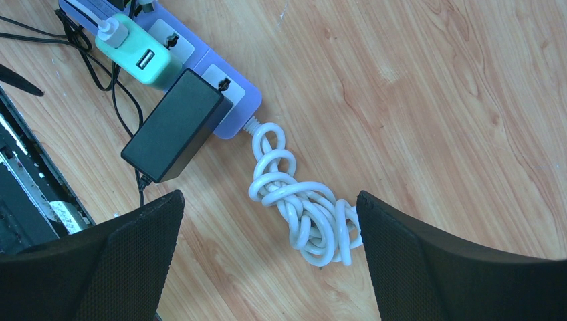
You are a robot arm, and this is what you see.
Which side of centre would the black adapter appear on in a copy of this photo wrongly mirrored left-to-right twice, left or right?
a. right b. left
b.

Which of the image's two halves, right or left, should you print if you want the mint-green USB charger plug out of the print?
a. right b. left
a.

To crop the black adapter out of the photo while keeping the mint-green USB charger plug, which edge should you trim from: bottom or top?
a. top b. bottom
b.

